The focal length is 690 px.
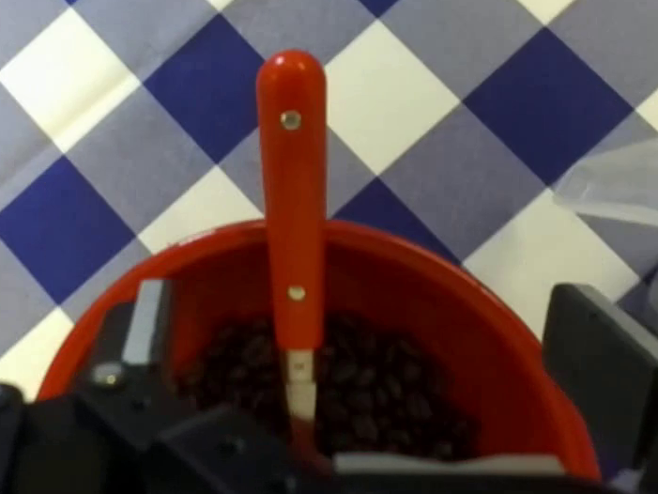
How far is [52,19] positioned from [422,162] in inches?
6.02

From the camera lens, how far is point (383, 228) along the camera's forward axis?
254mm

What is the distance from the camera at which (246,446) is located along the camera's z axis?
90mm

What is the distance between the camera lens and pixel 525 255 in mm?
255

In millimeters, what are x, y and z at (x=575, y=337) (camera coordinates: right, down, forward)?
(52, 19, 157)

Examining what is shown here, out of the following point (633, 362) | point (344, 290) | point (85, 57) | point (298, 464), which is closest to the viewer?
point (298, 464)

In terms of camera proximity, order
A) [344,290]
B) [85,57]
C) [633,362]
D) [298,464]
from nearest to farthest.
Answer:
[298,464] → [633,362] → [344,290] → [85,57]

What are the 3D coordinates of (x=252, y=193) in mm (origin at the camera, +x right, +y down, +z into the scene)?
(-29, -20, 253)

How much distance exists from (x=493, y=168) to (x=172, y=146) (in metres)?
0.117

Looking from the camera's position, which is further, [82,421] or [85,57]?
[85,57]

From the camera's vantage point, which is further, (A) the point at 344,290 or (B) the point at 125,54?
(B) the point at 125,54

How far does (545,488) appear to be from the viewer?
0.100 meters

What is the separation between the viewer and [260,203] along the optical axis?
25.3 cm

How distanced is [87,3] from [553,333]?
8.06 inches

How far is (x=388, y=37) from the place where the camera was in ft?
0.852

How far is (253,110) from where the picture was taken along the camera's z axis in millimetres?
256

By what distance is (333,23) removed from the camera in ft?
0.851

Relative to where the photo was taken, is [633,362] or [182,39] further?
[182,39]

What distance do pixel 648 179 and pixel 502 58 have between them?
0.084 meters

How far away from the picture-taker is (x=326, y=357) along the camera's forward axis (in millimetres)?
238

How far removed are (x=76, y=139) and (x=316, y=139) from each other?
5.18 inches

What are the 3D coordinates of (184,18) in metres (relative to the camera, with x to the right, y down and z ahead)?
(-0.055, -0.088, 0.257)
